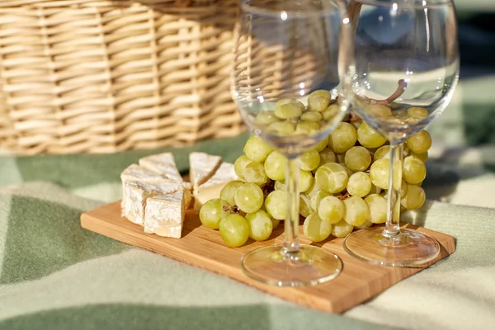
Question: Tell me how far into the scene the bunch of green grapes at (322, 180) sits, measured from the camera.
Answer: About 0.763 metres

Question: how far away is the wooden serving board at (229, 257) from the camera in this shot
Answer: About 0.735 metres

Question: What's the depth of the green grape at (332, 177) in this frame?
Answer: About 0.760 metres

Question: Q: distance between the wooden serving board at (229, 257) and the bunch of green grapes at (322, 180)?
Answer: About 0.091 metres

Question: I'd like the distance from the camera to pixel (266, 51).
Answer: About 0.664 metres

Question: i need the depth for pixel (139, 214)
Answer: About 0.789 metres

